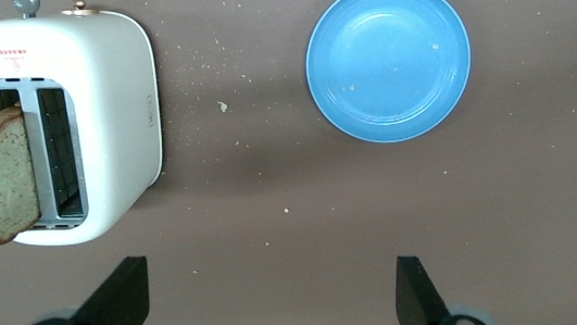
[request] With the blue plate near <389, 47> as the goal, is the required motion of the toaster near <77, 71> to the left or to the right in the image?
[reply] right
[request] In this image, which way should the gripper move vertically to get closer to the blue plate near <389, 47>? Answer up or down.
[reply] up
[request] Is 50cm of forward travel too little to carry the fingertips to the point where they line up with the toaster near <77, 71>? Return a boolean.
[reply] false
